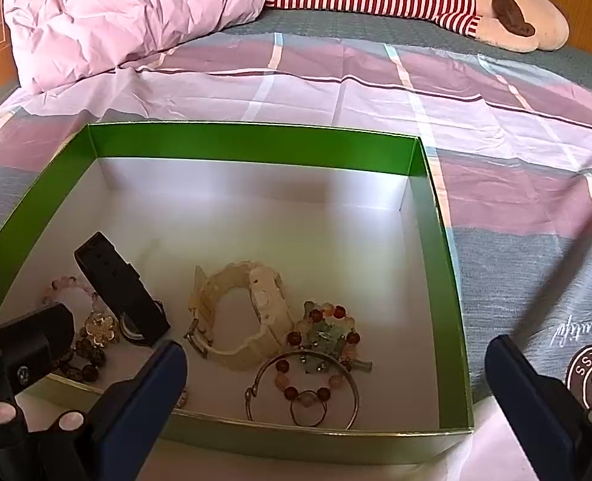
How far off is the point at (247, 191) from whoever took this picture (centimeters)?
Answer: 31.0 centimeters
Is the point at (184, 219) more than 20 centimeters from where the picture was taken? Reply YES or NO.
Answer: YES
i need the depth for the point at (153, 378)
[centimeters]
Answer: 8.4 centimeters
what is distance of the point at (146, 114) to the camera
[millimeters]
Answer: 424 millimeters
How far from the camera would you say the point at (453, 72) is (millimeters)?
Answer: 539 millimeters
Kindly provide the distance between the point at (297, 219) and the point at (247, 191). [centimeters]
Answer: 4.9 centimeters
